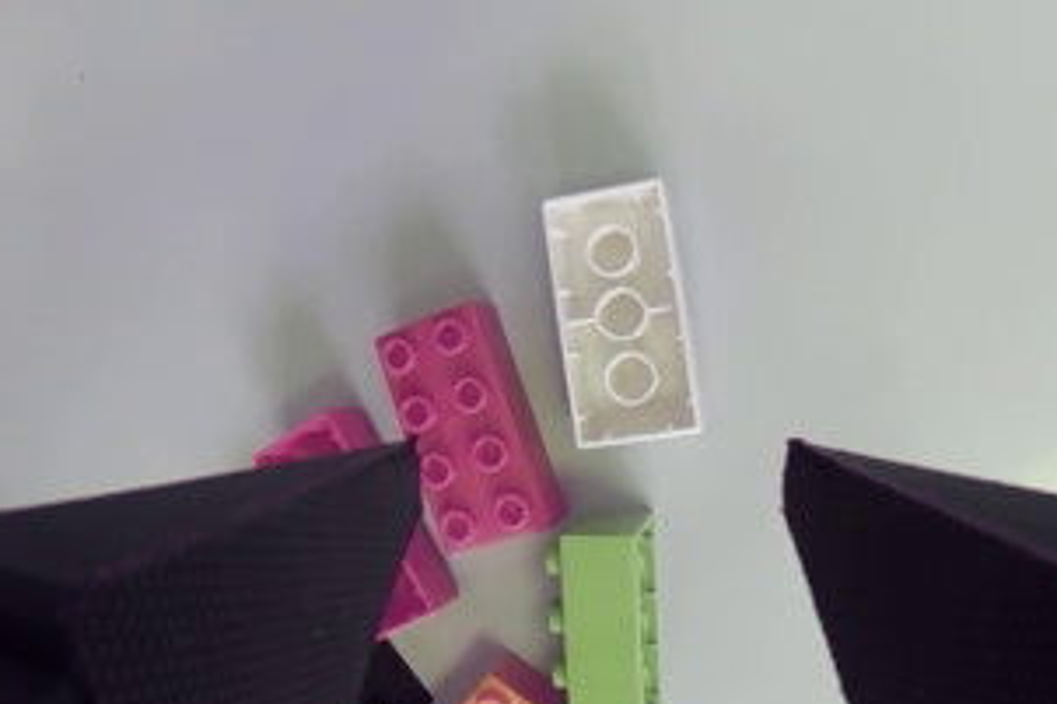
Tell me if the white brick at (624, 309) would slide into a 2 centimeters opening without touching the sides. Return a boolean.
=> False
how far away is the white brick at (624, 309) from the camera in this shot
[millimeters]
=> About 198 millimeters.
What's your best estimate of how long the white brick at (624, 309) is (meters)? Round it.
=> About 0.06 meters.
